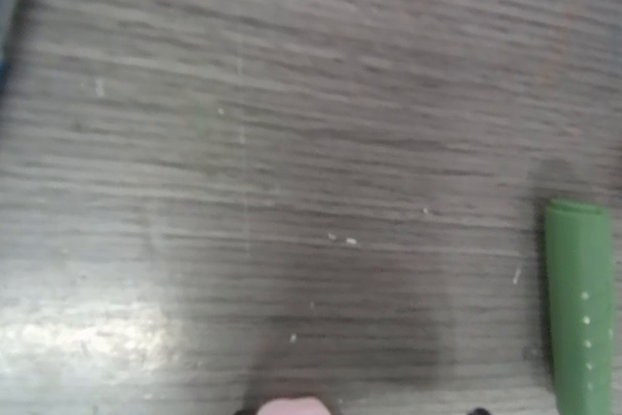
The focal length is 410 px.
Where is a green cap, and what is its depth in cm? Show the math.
Position in the image: (581, 261)
Endpoints: (549, 315), (614, 313)
Size in the image = √((614 - 549)² + (315 - 313)²) = 65 px
Real size ≈ 1.5 cm
Distance = focal length · real size / size in the image = 410 · 1.5 / 65 = 9.5 cm
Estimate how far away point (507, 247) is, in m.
0.098
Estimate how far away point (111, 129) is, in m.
0.075
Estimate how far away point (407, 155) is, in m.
0.087
